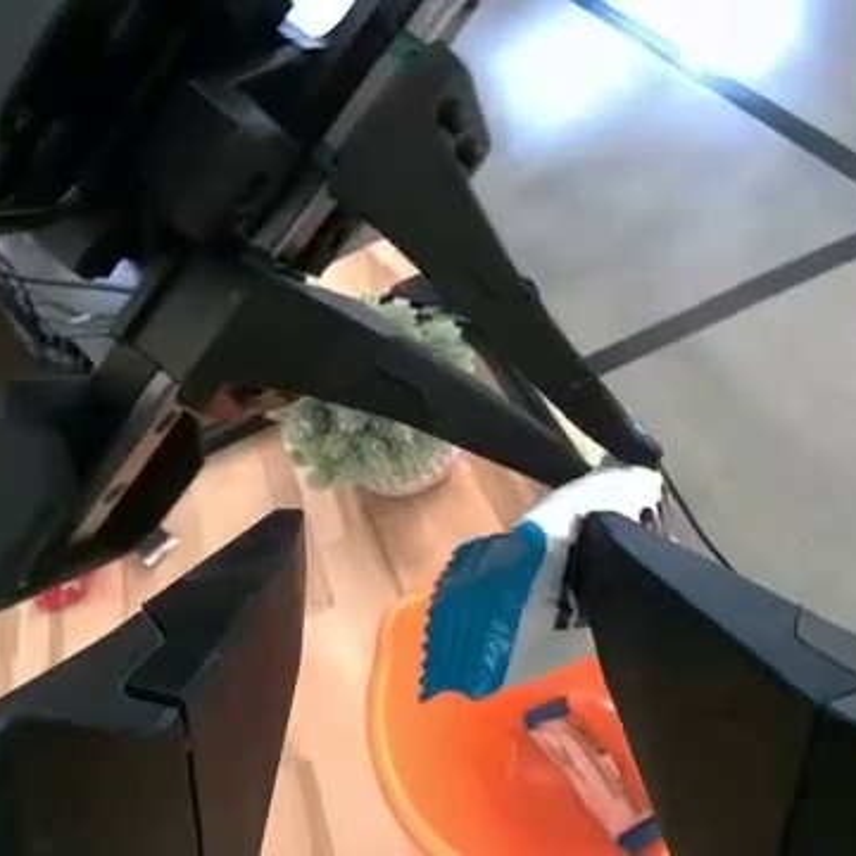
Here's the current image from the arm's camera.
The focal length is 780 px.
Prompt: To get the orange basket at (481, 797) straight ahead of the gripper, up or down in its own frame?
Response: down

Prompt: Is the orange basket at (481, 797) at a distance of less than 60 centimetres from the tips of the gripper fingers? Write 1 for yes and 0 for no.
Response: 1

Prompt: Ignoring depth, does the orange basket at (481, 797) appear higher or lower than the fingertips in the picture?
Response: lower

